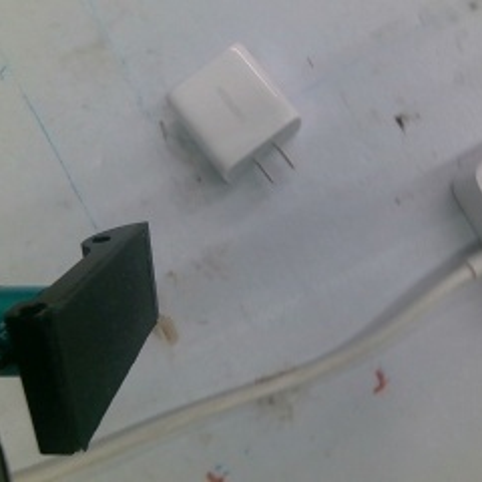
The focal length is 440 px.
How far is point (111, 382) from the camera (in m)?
0.084
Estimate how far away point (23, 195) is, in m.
0.229
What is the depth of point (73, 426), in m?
0.071
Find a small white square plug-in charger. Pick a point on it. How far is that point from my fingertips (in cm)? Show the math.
Where the fingertips would meet: pixel (330, 270), depth: about 11.4 cm
Small white square plug-in charger: pixel (233, 111), depth: about 20.6 cm
Forward = object depth - fingertip depth = 20.6 - 11.4 = 9.2 cm
Right of the fingertips: about -3.8 cm
Down from the fingertips: about -6.9 cm
Distance = sqrt(forward^2 + right^2 + down^2) = sqrt(9.2^2 + (-3.8)^2 + (-6.9)^2) = 12.1 cm
